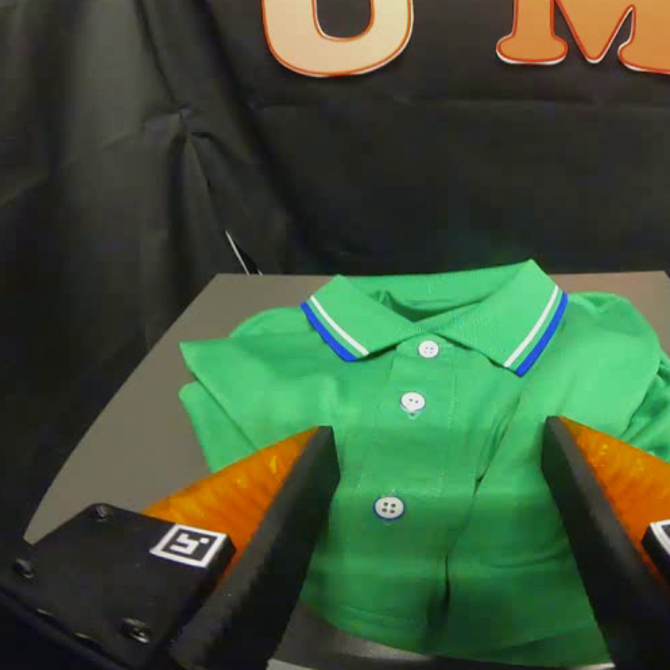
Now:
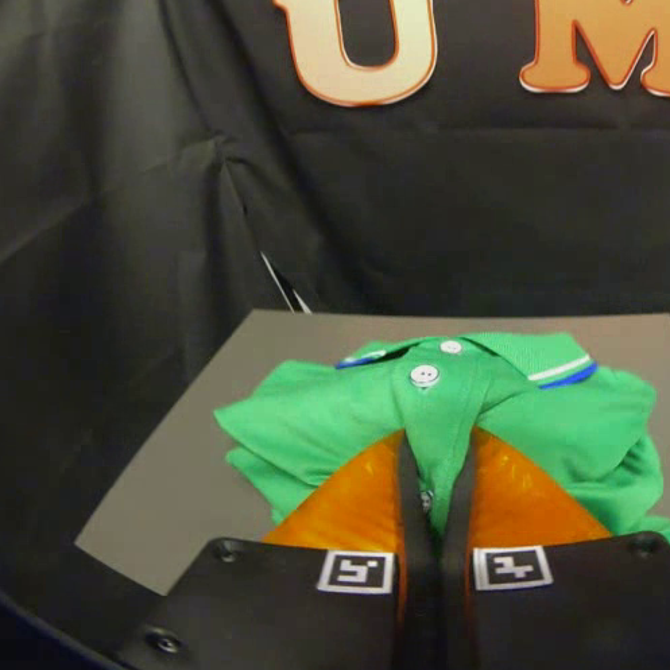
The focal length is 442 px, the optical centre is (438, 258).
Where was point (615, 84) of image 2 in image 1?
[592, 58]
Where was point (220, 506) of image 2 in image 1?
[180, 484]
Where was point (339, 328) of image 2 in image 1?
[308, 284]
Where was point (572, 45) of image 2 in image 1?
[550, 18]
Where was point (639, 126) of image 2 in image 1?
[615, 101]
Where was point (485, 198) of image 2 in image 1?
[457, 173]
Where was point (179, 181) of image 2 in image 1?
[143, 155]
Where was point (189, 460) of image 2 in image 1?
[145, 430]
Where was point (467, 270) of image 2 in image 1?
[437, 248]
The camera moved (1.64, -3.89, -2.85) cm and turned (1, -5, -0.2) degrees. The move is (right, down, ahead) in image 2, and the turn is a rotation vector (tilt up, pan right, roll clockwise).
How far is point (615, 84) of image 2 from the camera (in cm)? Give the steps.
In image 1: (592, 58)
Lens distortion: too large to triangulate
Depth by eye ≈ 69.5 cm
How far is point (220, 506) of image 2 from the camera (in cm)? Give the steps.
In image 1: (180, 484)
Lens distortion: too large to triangulate
Depth by eye ≈ 20.3 cm
